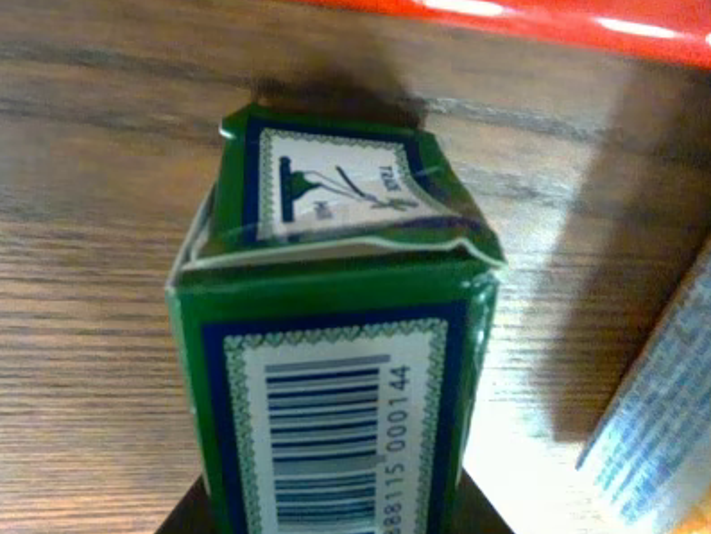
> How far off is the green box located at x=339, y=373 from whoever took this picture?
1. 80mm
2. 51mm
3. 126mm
2. 51mm
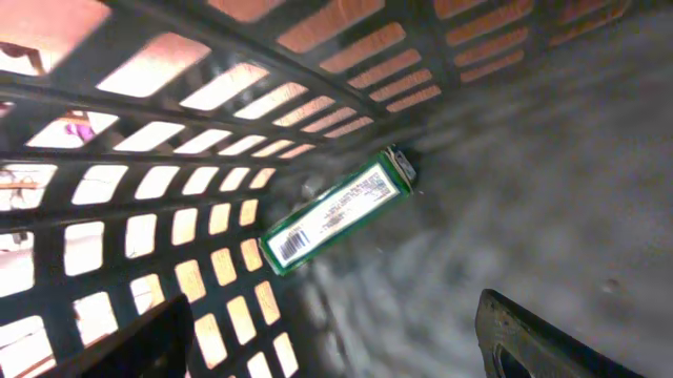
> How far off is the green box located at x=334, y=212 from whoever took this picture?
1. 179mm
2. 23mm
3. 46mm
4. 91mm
1. 179mm
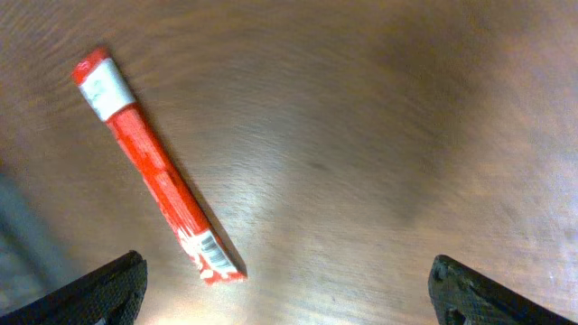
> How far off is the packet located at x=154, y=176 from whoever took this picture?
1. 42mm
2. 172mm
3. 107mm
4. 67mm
2. 172mm
